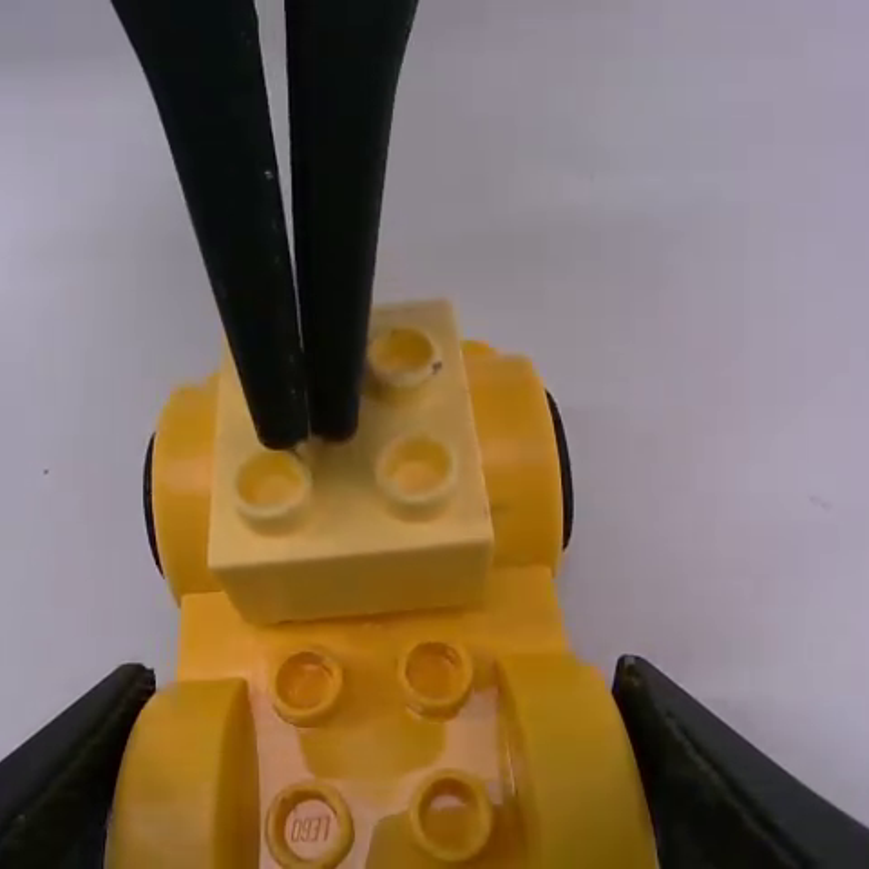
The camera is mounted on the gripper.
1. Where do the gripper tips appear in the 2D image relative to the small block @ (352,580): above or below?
below
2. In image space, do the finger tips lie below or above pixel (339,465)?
below
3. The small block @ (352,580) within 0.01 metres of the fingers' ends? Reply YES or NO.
NO
